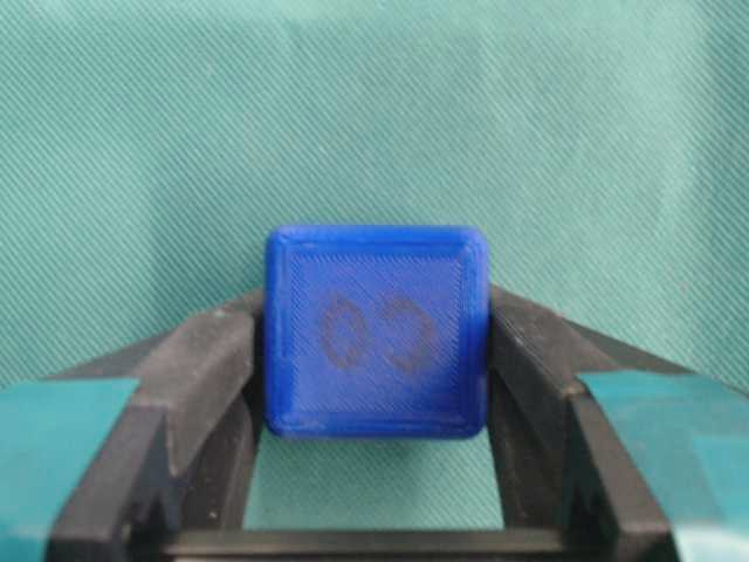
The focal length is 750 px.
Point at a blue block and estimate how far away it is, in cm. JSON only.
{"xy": [375, 331], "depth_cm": 13.6}
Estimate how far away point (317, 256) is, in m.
0.136
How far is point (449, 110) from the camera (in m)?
0.179
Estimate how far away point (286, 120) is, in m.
0.179
